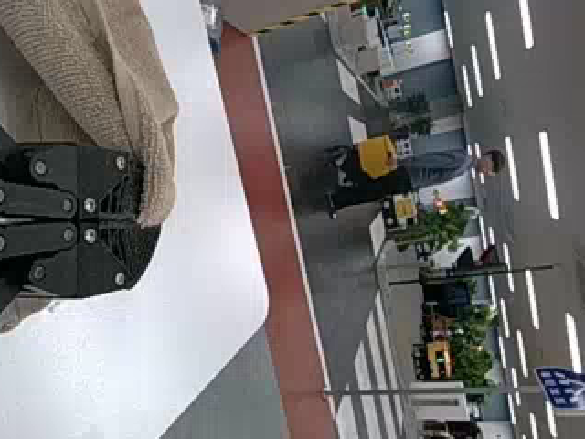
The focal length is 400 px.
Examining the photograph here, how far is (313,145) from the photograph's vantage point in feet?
13.956

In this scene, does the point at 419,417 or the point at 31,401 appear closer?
the point at 31,401

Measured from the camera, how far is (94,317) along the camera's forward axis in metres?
0.294

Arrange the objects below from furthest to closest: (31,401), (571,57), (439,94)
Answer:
(439,94), (571,57), (31,401)

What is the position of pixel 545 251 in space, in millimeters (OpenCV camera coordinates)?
(4214, 534, 6558)

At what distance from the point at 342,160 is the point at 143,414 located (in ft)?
16.014

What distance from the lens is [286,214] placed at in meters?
3.101

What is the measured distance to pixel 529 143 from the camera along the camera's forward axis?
21.331 feet

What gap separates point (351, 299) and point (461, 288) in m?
9.162

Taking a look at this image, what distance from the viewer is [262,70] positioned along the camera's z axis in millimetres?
3164

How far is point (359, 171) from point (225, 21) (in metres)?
2.657

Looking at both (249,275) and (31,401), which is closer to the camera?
(31,401)

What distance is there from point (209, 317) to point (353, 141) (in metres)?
6.509

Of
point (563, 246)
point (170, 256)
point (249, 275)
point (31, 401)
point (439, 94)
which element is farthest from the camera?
point (439, 94)

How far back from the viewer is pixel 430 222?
347.38 inches

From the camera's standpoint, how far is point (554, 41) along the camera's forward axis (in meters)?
4.623

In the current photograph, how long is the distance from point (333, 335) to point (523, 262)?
6.587 m

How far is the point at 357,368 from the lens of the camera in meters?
4.277

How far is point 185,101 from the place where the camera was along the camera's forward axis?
453 millimetres

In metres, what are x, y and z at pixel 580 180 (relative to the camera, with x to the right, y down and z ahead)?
(3.359, -0.458, 4.585)

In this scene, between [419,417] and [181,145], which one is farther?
[419,417]

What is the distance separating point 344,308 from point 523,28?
189.75 inches

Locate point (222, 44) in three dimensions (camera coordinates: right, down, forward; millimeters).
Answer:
(-448, -1110, 2509)
